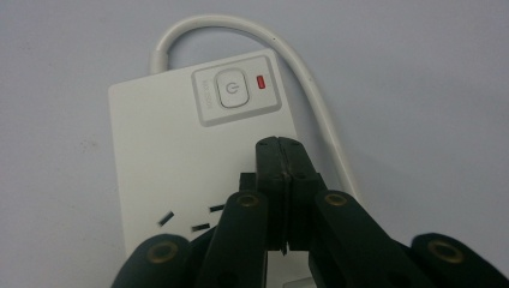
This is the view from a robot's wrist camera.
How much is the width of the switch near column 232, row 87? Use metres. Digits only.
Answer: 0.012
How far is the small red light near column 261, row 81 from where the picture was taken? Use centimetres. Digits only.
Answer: 12.2
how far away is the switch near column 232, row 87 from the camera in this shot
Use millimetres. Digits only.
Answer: 121
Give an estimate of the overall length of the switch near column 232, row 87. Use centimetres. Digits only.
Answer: 1.9
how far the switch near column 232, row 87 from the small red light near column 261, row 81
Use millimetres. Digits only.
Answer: 14
